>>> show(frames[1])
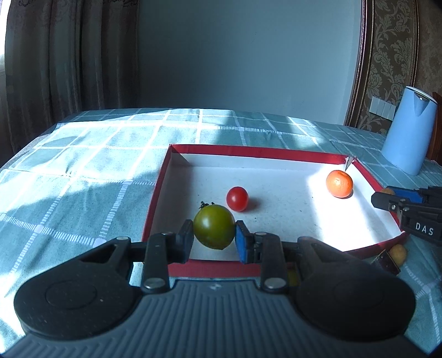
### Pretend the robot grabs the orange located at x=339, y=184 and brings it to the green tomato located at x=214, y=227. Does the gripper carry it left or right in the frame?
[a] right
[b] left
[b]

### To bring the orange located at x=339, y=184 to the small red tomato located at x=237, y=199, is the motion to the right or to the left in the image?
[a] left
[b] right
[a]

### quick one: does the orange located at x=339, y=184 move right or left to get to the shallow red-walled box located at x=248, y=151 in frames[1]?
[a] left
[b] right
[a]

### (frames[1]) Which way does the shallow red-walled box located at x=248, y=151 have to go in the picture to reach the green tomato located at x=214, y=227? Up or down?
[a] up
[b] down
[b]

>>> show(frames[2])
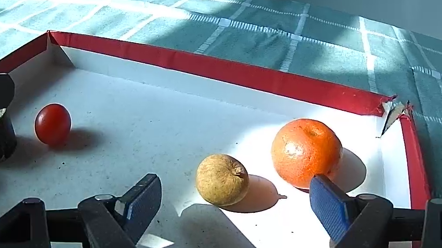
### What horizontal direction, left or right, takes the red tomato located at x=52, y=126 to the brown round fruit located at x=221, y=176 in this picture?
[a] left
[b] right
[b]

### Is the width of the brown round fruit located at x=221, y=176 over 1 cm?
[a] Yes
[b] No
[a]

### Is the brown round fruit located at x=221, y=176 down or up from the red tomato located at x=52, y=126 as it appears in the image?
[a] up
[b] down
[b]

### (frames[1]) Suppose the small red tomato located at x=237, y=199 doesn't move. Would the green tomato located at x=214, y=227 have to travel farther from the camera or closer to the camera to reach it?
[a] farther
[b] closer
[a]

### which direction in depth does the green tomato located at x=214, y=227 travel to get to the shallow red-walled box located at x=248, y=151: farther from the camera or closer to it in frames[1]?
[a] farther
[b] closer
[a]

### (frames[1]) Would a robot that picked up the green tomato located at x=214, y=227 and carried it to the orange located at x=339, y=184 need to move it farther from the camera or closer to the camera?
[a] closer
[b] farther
[b]

